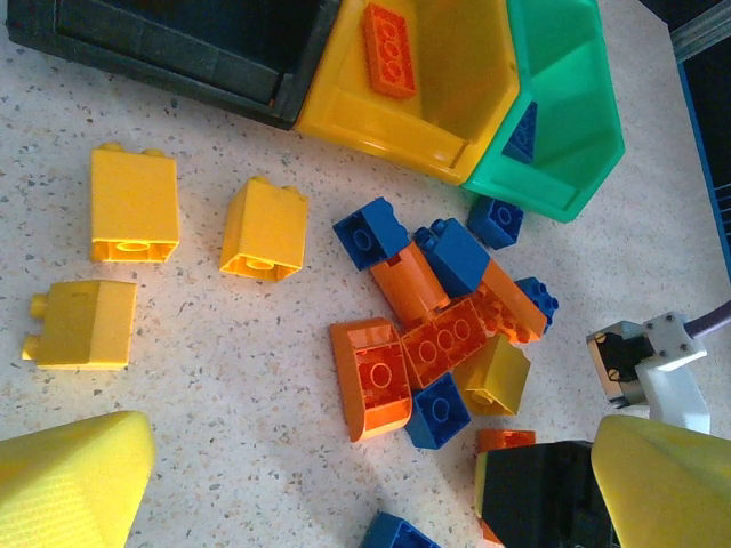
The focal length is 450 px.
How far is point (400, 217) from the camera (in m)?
0.296
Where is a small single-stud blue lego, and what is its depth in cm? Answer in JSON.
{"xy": [371, 234], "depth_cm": 25.1}
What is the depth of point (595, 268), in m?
0.416
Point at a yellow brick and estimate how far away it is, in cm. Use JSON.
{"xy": [267, 214], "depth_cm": 20.8}
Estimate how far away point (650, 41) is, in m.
0.646
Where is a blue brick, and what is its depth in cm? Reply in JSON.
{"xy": [458, 259], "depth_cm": 27.2}
